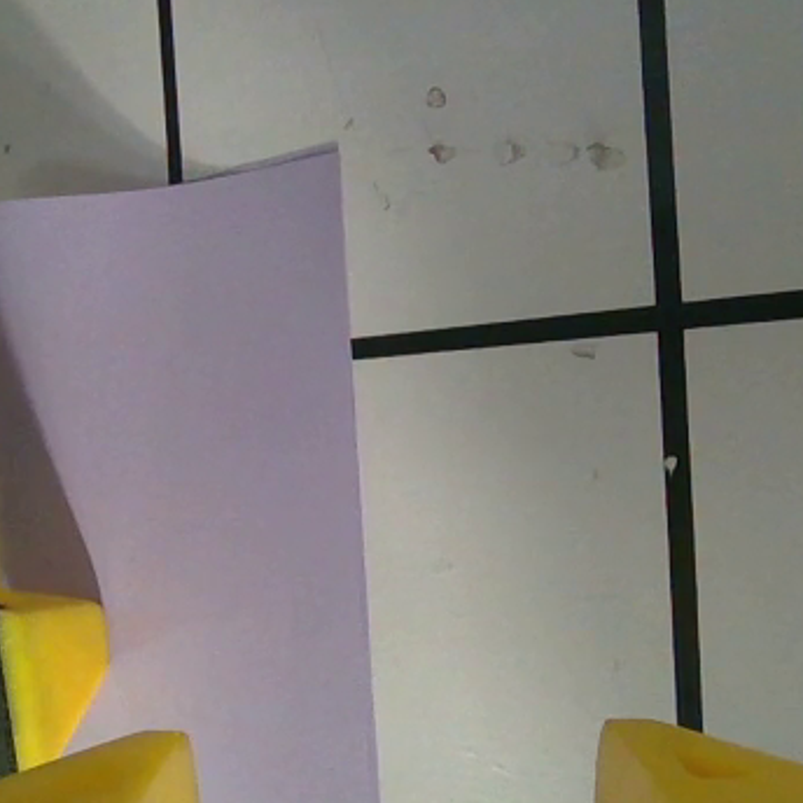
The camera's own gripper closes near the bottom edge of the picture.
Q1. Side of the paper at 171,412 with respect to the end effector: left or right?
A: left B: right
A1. A

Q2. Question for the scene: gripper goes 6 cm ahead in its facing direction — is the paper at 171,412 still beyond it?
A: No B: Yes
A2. B

